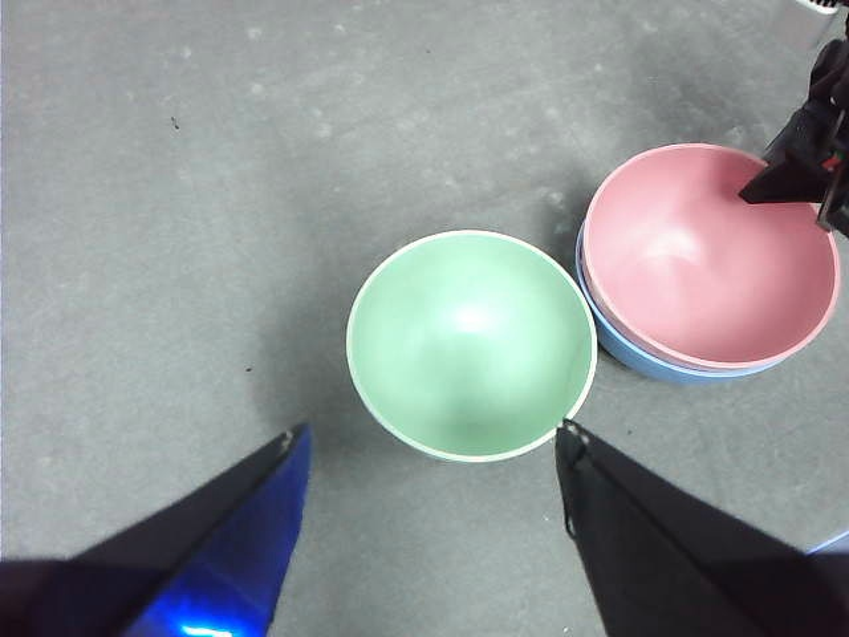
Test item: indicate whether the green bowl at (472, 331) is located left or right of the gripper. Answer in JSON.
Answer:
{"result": "right"}
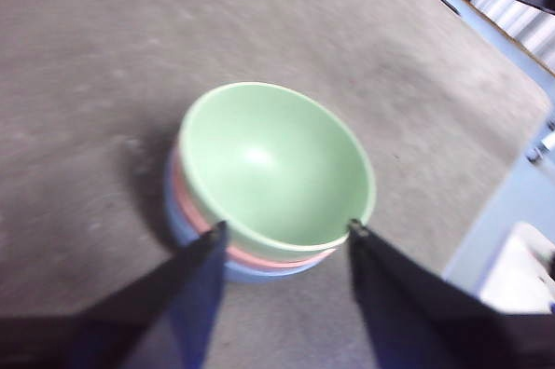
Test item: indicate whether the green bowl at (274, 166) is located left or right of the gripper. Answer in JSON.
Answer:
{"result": "left"}
